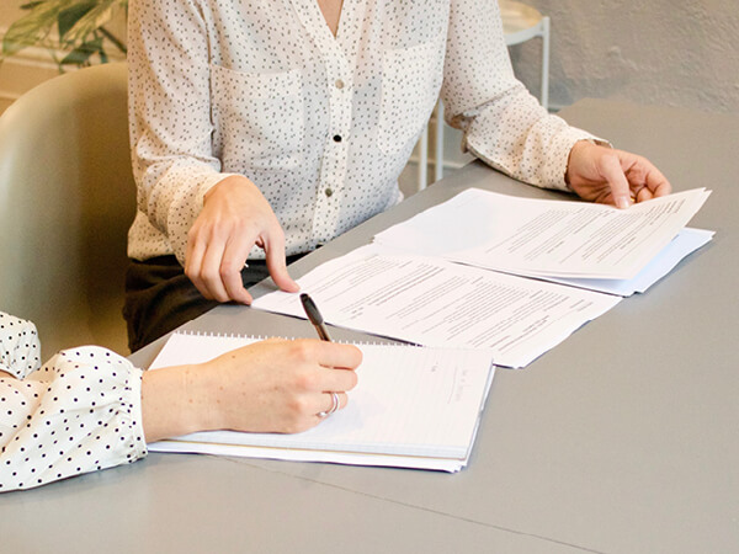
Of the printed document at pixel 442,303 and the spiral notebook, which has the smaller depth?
Between the printed document at pixel 442,303 and the spiral notebook, the one closer to the camera is the spiral notebook.
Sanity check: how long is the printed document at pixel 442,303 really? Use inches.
Judging from the image, the printed document at pixel 442,303 is about 11.0 inches long.
